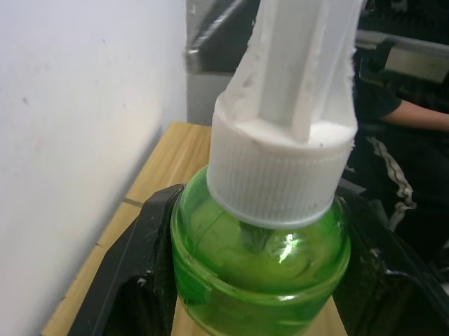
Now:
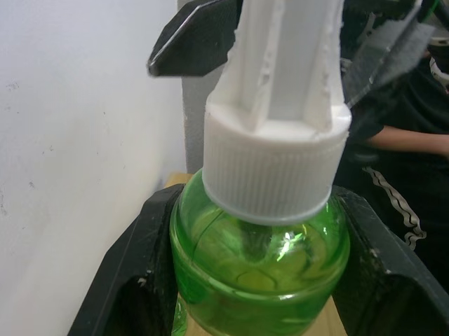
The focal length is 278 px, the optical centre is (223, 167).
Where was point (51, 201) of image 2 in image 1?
[46, 124]
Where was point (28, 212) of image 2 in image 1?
[22, 131]
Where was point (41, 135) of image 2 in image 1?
[37, 48]
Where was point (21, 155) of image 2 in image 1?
[14, 66]
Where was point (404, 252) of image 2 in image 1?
on the gripper
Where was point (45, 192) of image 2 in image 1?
[40, 113]
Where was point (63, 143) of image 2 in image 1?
[60, 63]
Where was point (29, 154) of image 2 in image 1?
[23, 67]
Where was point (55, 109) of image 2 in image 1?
[52, 22]
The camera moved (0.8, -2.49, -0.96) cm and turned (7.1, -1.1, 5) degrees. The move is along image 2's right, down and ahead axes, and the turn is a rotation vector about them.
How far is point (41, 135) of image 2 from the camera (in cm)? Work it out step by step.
In image 1: (37, 48)
Lens distortion: small
Without the rotation = (37, 48) rotated by (-7.1, 1.1, -5) degrees = (44, 103)
Shift in y = 103 - 135 = -32 px
Pixels from centre = 103 - 167 = -64 px
Depth = (focal length * move down - pixels from centre * move ahead) / shift = (278 * (-2.49) - (-64) * (-0.96)) / (-32) = (-692.22 - 61.44) / (-32) = -753.66 / (-32) = 23.6 cm
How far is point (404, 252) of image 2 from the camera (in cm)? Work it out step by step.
In image 1: it moves with the camera, so can't triangulate
Depth: about 6.0 cm
